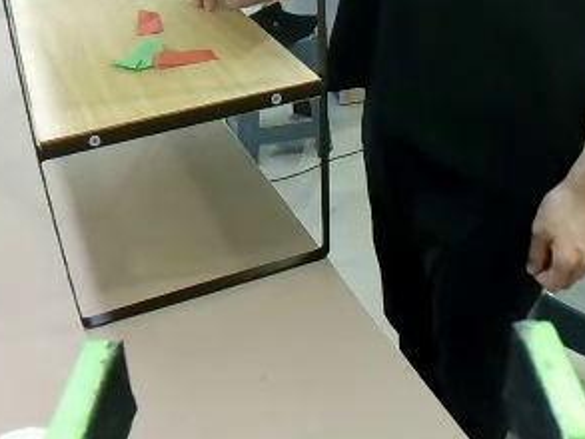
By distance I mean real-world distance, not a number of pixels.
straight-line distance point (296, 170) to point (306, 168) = 0.04 m
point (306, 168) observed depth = 2.36 m
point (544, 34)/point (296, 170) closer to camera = point (544, 34)
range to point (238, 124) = 2.38 m
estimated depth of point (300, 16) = 2.29 m
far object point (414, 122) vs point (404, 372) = point (414, 122)
